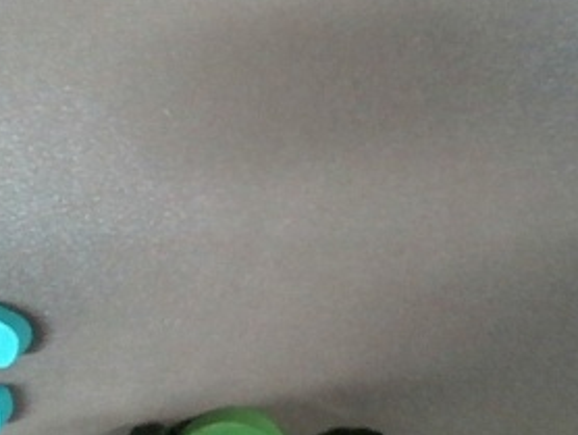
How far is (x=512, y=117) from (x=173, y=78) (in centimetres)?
6.4

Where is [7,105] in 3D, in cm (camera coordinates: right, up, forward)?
(-5.3, 2.1, 15.2)

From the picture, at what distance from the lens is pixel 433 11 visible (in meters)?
0.149

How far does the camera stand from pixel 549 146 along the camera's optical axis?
151mm

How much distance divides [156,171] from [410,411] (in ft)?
0.220

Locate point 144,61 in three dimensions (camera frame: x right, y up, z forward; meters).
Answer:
(-0.027, 0.029, 0.151)

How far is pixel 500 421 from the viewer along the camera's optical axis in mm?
157

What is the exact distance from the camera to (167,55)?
0.493 feet

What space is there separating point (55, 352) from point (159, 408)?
0.90 inches

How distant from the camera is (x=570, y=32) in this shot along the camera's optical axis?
0.488 feet

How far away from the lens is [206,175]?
0.501 feet

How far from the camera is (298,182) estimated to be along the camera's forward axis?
15.3 centimetres

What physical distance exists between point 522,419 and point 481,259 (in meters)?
0.033

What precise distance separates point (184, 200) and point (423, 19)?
2.21 inches

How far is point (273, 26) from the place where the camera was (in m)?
0.150

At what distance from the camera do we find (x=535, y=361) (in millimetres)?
156

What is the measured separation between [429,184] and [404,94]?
18 millimetres

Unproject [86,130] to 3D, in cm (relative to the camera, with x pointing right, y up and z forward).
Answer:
(-3.8, 1.7, 15.2)
